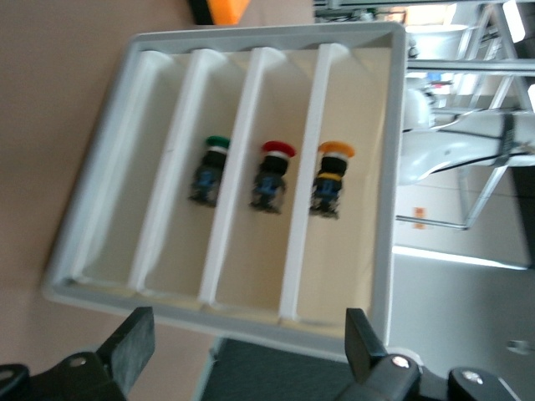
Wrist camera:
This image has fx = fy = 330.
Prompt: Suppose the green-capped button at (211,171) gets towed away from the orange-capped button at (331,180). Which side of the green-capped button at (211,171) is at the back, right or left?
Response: Right.

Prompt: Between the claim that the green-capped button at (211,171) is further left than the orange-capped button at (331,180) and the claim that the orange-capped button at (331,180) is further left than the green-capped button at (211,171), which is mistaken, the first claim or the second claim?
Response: The second claim.

